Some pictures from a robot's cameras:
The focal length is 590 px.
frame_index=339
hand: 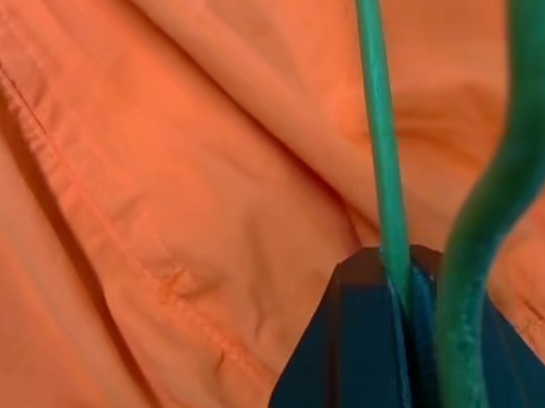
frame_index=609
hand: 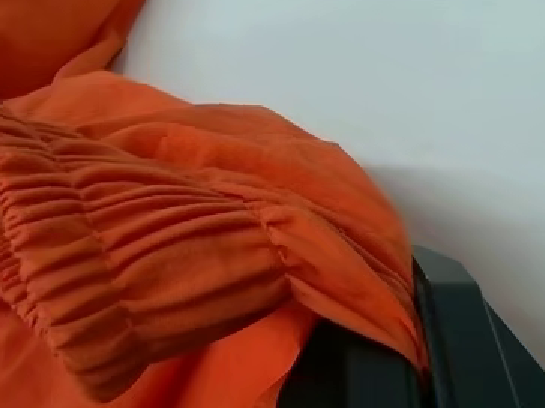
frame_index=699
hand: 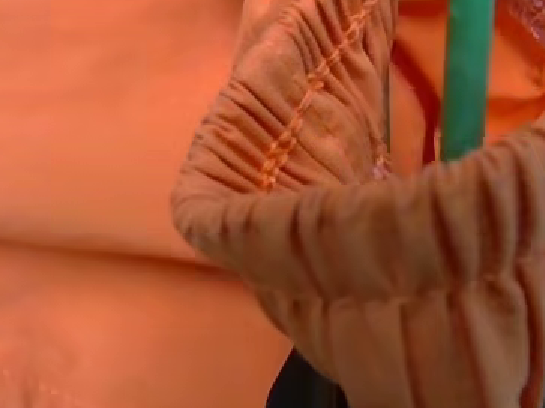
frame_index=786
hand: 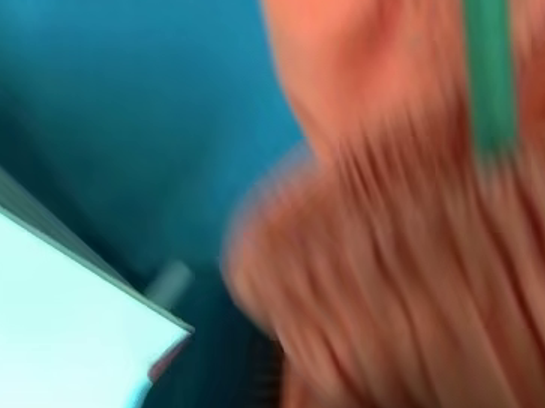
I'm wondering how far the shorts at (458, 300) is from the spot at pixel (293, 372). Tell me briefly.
2 centimeters
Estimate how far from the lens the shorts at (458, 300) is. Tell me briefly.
6 centimeters.
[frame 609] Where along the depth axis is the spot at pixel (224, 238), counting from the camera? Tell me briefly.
7 centimeters or so.
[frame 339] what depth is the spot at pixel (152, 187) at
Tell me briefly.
Roughly 12 centimeters.
